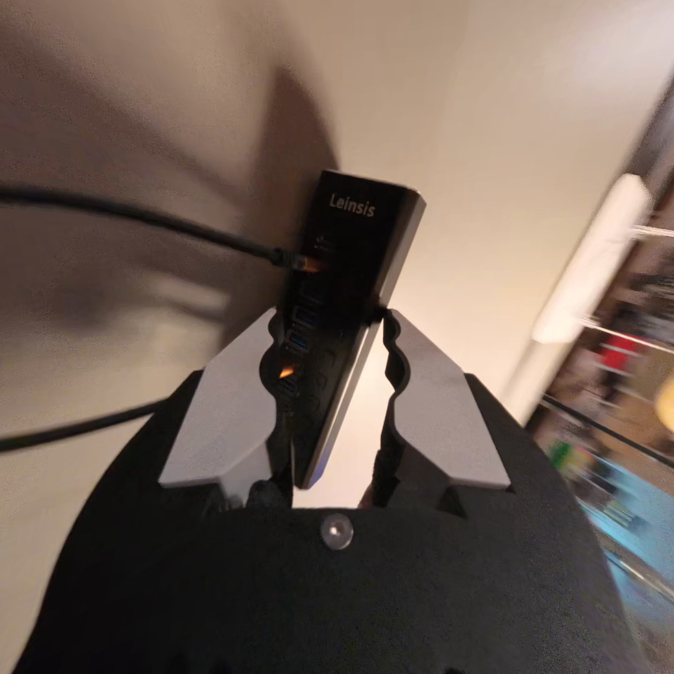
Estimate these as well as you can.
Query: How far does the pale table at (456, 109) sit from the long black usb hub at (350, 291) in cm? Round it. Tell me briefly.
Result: Somewhere around 14 centimeters.
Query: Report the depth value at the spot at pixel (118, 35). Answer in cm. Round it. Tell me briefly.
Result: Estimated at 9 centimeters.
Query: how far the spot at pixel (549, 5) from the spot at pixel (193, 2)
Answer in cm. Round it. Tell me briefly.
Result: Best guess: 22 centimeters.
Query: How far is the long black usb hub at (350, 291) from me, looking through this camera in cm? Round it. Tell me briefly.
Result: Somewhere near 13 centimeters.
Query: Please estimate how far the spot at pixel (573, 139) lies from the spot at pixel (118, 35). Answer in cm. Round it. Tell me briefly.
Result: Best guess: 33 centimeters.
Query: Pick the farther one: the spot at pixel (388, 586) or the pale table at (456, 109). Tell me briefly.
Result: The more distant is the pale table at (456, 109).
